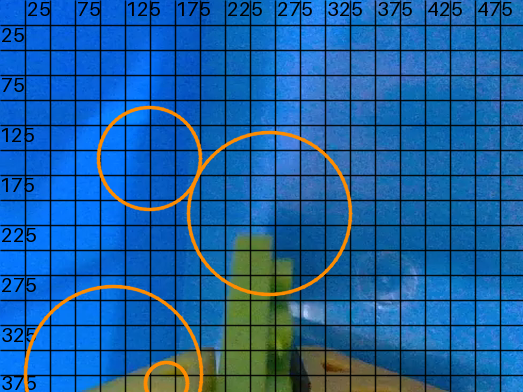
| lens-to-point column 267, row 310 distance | 3.2 inches. |
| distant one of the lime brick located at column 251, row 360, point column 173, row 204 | Point column 173, row 204. |
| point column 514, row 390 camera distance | 4.2 inches. |
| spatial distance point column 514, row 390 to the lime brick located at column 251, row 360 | 3.1 inches. |
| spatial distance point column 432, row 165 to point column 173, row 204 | 2.8 inches. |
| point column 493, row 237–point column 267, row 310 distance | 2.5 inches. |
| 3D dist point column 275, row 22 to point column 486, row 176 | 2.7 inches. |
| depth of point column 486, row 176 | 4.1 inches. |
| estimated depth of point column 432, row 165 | 4.3 inches. |
